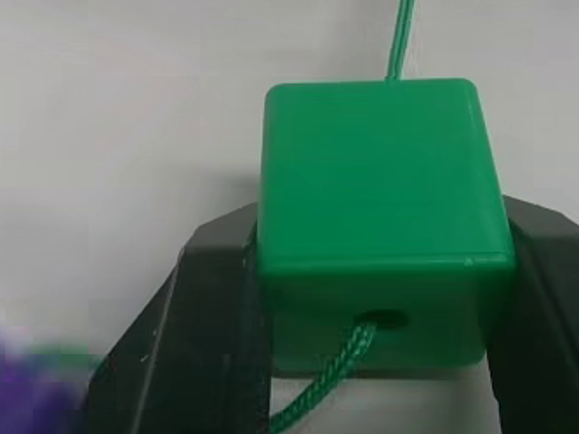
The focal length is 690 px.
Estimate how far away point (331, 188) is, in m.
0.081
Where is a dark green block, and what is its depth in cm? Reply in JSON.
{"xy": [376, 210], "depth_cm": 7.9}
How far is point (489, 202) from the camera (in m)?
0.079
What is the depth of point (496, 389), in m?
0.083
